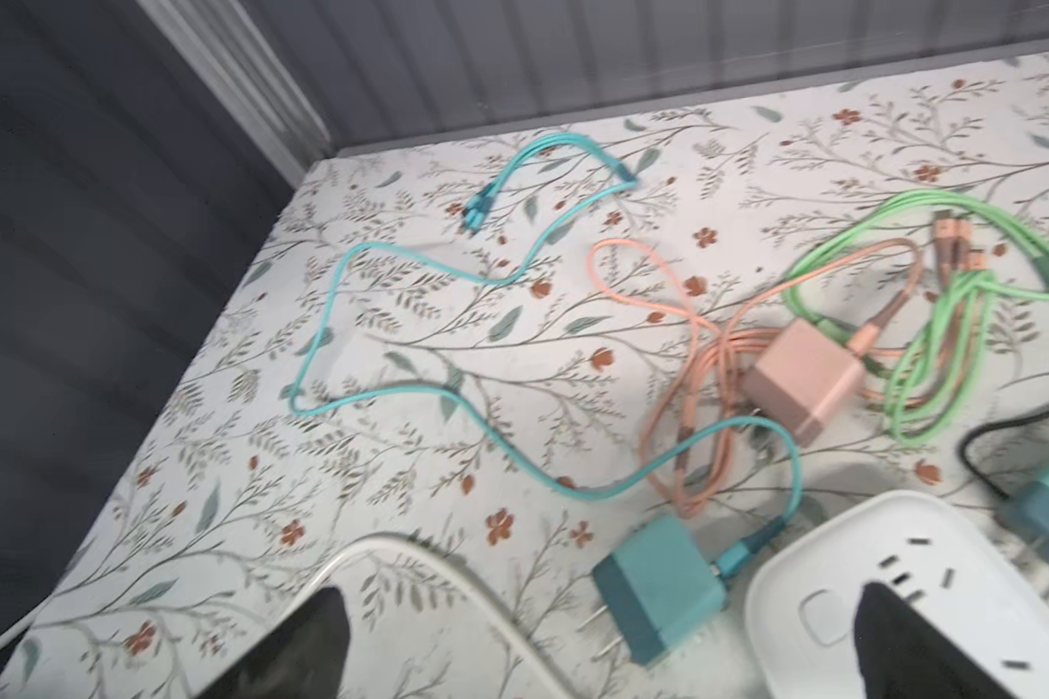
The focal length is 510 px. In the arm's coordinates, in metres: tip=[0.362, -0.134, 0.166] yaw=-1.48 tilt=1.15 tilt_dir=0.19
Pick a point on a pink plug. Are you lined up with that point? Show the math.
Pink plug: at (799, 381)
Where the gripper would land, going straight down: (677, 695)
Error right in the image ~ 0.073 m
Error up in the image ~ 0.111 m
Image right, in the arm's axes = (cos(yaw), sin(yaw)) = (cos(-1.48), sin(-1.48)) = (0.091, -0.996)
Image up, in the arm's axes = (-sin(yaw), cos(yaw)) = (0.996, 0.091)
Move = error right * image right + error up * image up = 0.073 * (0.091, -0.996) + 0.111 * (0.996, 0.091) = (0.117, -0.063) m
Goal = tip + move = (0.362, -0.134) + (0.117, -0.063) = (0.479, -0.197) m
Distance to move = sqrt(0.117**2 + (-0.063)**2) = 0.133 m
Lined up (within 0.02 m)? 0.133 >= 0.02, so no
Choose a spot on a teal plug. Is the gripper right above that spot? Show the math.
Teal plug: at (658, 596)
Where the gripper would land, going straight down: (677, 695)
Error right in the image ~ -0.002 m
Error up in the image ~ 0.030 m
Image right, in the arm's axes = (cos(yaw), sin(yaw)) = (cos(-1.48), sin(-1.48)) = (0.091, -0.996)
Image up, in the arm's axes = (-sin(yaw), cos(yaw)) = (0.996, 0.091)
Move = error right * image right + error up * image up = -0.002 * (0.091, -0.996) + 0.030 * (0.996, 0.091) = (0.030, 0.005) m
Goal = tip + move = (0.362, -0.134) + (0.030, 0.005) = (0.392, -0.129) m
Distance to move = sqrt(0.030**2 + 0.005**2) = 0.030 m
Lined up (within 0.02 m)? 0.030 >= 0.02, so no
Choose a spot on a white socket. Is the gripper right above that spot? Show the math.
White socket: at (816, 576)
Where the gripper would land, going straight down: (677, 695)
Error right in the image ~ 0.060 m
Error up in the image ~ 0.032 m
Image right, in the arm's axes = (cos(yaw), sin(yaw)) = (cos(-1.48), sin(-1.48)) = (0.091, -0.996)
Image up, in the arm's axes = (-sin(yaw), cos(yaw)) = (0.996, 0.091)
Move = error right * image right + error up * image up = 0.060 * (0.091, -0.996) + 0.032 * (0.996, 0.091) = (0.037, -0.057) m
Goal = tip + move = (0.362, -0.134) + (0.037, -0.057) = (0.399, -0.191) m
Distance to move = sqrt(0.037**2 + (-0.057)**2) = 0.068 m
Lined up (within 0.02 m)? 0.068 >= 0.02, so no
